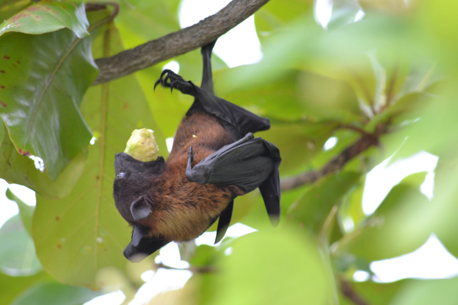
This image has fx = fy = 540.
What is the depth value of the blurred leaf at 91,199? About 68.7 centimetres.
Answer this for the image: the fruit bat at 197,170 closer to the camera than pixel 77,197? Yes.
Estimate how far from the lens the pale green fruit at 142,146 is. About 54.8 centimetres.
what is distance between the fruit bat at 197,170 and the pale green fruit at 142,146 About 6.9 centimetres.
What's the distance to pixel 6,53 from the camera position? About 50.9 centimetres.
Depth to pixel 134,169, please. About 54.5 centimetres.
